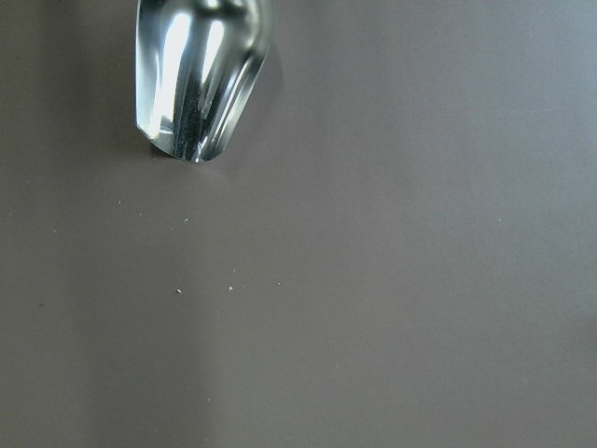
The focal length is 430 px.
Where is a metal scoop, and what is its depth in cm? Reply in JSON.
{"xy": [201, 49], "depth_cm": 31.7}
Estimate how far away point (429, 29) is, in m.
0.351
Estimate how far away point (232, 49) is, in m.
0.316
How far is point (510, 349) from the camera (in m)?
0.346
